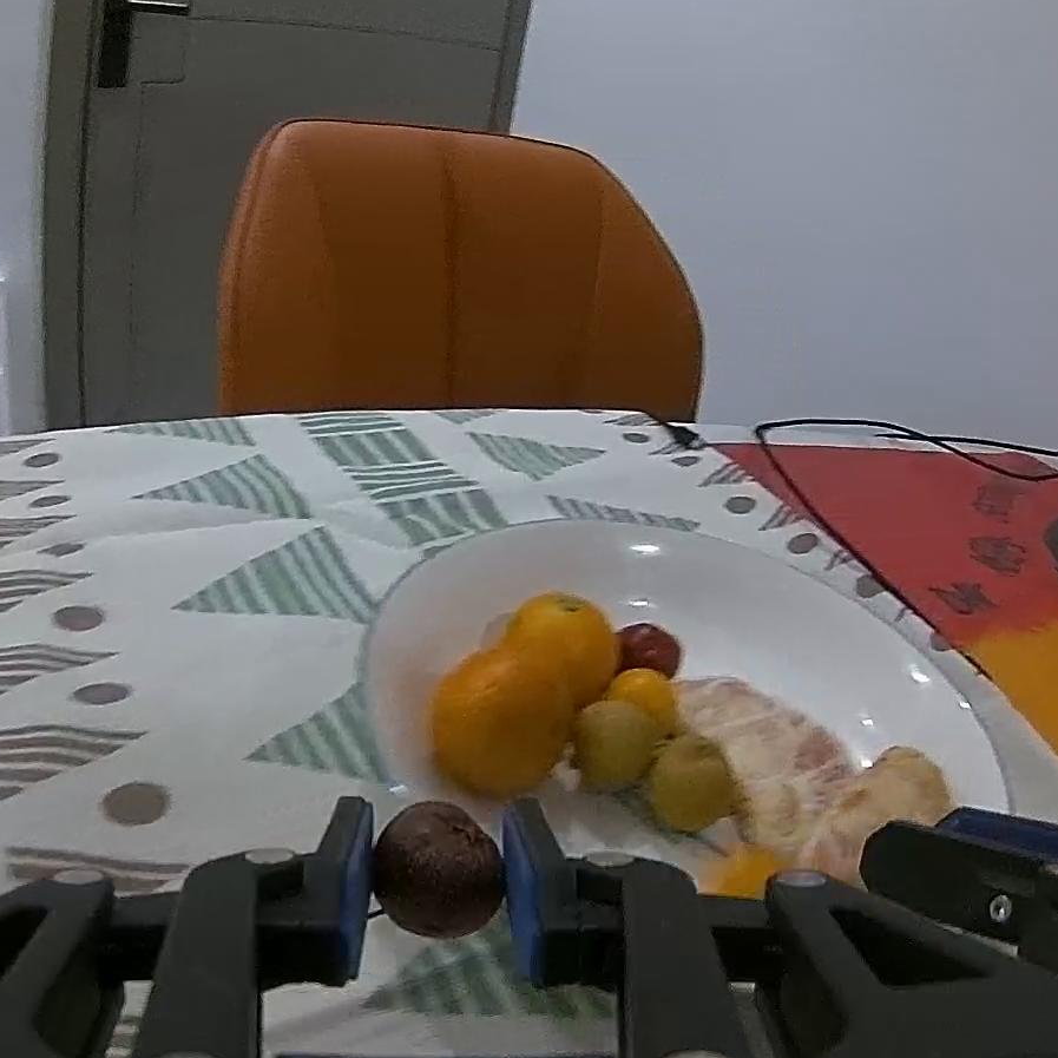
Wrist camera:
### What would you say the width of the small orange fruit at [501, 704] is?
39 millimetres

### Tell me the distance between the camera and the dark reddish-brown fruit at [437, 863].
131 millimetres

